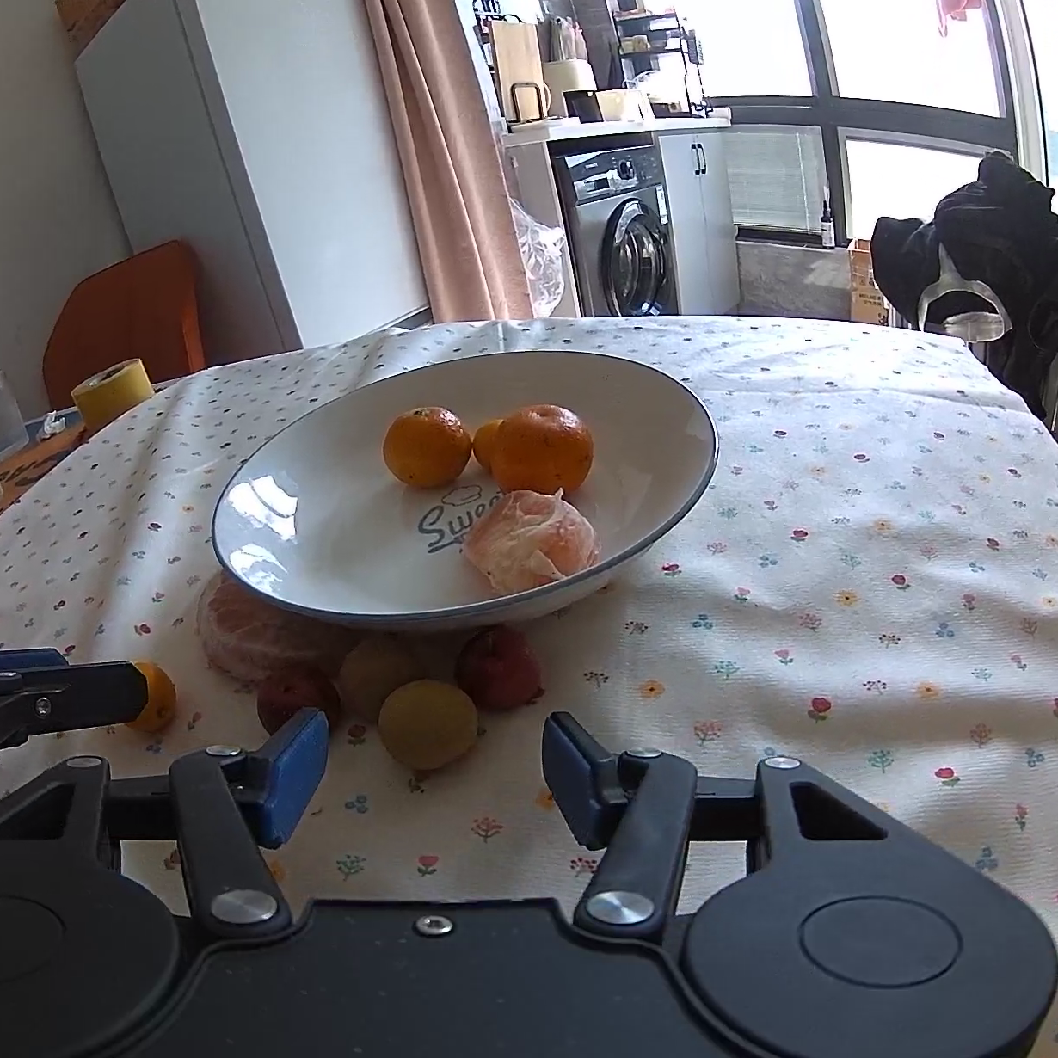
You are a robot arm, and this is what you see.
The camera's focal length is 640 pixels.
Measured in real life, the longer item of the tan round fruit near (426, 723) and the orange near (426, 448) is the orange.
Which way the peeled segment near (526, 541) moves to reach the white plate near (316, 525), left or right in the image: left.
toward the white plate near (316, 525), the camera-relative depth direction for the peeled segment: farther
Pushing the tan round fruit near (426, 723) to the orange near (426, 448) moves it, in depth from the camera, farther
